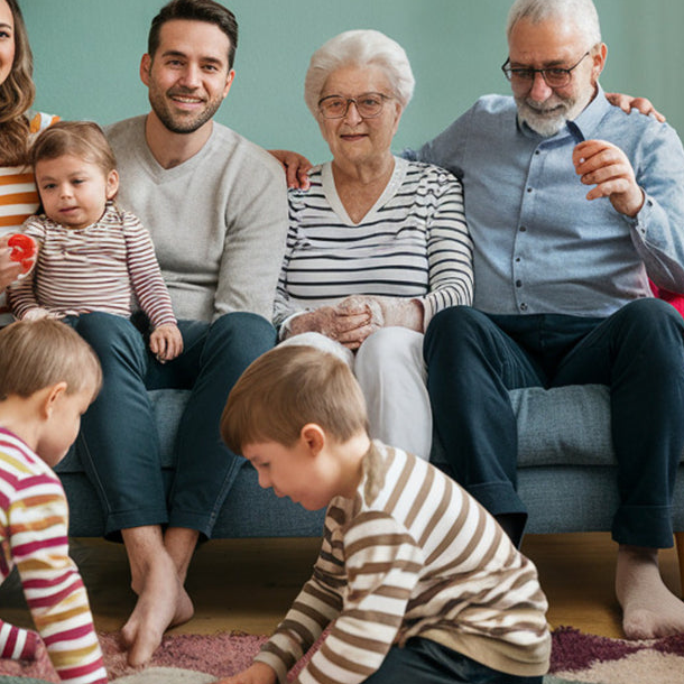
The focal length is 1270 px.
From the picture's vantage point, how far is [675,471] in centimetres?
217

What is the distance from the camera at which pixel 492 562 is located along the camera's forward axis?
159 centimetres

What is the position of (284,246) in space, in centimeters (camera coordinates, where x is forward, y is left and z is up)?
(243, 11, 18)

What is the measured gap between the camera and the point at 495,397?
2103 mm

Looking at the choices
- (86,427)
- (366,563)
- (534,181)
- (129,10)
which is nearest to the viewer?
(366,563)

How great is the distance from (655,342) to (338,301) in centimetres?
60

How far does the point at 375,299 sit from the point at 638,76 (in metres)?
1.34

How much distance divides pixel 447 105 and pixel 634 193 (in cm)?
114

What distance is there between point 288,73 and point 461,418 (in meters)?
1.48

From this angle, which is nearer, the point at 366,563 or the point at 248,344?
the point at 366,563

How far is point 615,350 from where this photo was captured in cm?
220

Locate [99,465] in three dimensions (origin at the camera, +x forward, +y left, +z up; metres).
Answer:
(2.05, 0.39, -0.20)

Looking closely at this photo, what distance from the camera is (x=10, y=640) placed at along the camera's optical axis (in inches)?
72.1

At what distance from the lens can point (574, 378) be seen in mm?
2251

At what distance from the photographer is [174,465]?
215 centimetres

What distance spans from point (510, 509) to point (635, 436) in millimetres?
261

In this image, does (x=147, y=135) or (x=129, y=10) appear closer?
(x=147, y=135)

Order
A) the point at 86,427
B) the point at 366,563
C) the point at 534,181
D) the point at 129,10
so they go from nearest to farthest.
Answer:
the point at 366,563
the point at 86,427
the point at 534,181
the point at 129,10

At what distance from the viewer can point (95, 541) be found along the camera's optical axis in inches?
111

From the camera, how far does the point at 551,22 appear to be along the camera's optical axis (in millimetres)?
2344

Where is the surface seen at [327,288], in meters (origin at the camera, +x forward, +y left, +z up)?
(2.42, 0.03, 0.10)

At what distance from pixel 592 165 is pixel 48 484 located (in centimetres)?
115

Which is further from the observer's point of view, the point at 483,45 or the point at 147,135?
the point at 483,45
